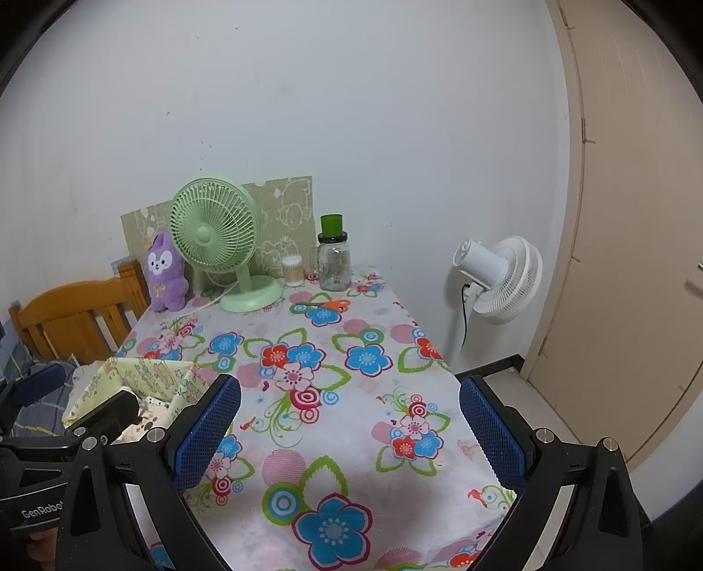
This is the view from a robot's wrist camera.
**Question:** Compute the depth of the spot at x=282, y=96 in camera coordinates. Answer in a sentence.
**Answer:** I'd estimate 21.1 inches.

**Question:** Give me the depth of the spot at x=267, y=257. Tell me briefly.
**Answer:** 29.4 inches or so.

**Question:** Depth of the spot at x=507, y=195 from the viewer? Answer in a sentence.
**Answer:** I'd say 31.5 inches.

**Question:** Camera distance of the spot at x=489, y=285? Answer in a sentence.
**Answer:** I'd say 29.0 inches.

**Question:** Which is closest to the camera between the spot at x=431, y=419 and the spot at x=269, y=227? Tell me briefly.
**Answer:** Closer: the spot at x=431, y=419

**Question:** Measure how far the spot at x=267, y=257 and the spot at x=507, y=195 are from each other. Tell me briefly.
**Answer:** About 33.3 inches apart.

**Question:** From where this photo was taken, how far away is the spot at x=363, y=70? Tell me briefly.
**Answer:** 20.9 inches or so.

